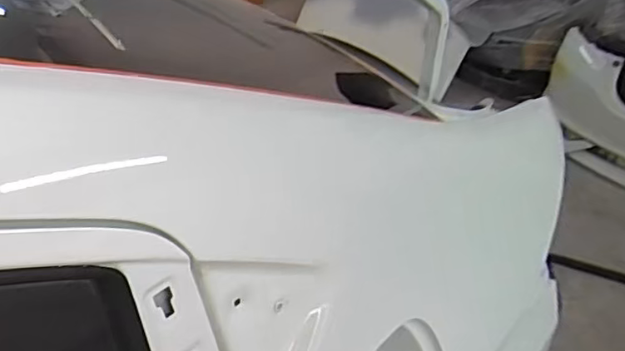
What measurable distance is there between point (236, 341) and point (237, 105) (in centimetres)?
62.6

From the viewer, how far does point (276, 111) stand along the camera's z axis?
102.8 centimetres

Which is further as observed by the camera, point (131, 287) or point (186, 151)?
point (186, 151)

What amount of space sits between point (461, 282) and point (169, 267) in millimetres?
571

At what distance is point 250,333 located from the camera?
488 mm

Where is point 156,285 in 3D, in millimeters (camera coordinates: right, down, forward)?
(-106, 75, 392)

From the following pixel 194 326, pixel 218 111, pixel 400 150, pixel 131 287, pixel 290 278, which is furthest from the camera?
pixel 218 111

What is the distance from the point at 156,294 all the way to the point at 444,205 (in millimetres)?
592

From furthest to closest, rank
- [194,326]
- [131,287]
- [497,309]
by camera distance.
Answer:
1. [497,309]
2. [194,326]
3. [131,287]

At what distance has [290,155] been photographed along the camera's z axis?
1.03 m

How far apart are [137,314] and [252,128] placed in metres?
0.68

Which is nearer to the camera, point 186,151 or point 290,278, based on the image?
point 290,278

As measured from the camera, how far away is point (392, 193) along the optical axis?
961mm

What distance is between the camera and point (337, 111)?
3.260 feet

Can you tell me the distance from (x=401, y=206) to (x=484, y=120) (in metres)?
0.17

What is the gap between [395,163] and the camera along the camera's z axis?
0.96m

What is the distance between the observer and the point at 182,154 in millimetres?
1057

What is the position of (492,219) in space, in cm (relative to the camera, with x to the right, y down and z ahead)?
(24.0, 5.9, 87.1)

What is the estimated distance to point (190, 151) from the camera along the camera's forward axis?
1055 mm

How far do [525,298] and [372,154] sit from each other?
29.8 centimetres

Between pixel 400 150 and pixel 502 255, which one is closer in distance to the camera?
pixel 502 255

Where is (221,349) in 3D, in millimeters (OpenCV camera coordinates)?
(-72, 136, 462)

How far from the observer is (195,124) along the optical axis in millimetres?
1052
